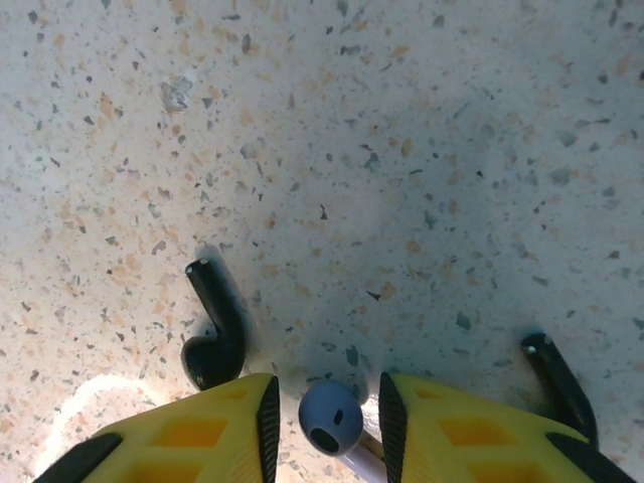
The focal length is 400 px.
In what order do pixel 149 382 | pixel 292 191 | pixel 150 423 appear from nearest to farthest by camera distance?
1. pixel 150 423
2. pixel 292 191
3. pixel 149 382

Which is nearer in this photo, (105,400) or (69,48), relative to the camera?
(69,48)

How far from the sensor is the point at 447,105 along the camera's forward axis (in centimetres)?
7.7

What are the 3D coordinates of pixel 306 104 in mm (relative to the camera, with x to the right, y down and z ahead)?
(-4, -30, 83)

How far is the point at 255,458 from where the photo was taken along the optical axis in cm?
6.7

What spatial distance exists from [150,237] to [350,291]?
51 mm

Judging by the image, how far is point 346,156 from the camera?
8.3cm

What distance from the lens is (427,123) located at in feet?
0.258

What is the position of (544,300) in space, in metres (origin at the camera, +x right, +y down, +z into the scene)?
(0.046, 0.011, 0.081)

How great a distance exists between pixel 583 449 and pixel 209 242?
81 millimetres

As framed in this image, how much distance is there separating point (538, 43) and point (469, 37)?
0.012 m

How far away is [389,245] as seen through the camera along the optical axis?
0.086 meters

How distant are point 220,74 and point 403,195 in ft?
0.155

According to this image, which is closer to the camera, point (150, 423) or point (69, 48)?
point (150, 423)

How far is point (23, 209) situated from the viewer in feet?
0.342

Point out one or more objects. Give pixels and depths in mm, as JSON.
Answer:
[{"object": "tabletop", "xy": [403, 151], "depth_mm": 81}, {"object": "black earbud", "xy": [558, 380], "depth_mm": 81}, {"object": "lavender earbud", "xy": [331, 415], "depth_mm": 85}]

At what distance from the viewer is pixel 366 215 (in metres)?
0.085

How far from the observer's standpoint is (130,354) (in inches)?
4.22
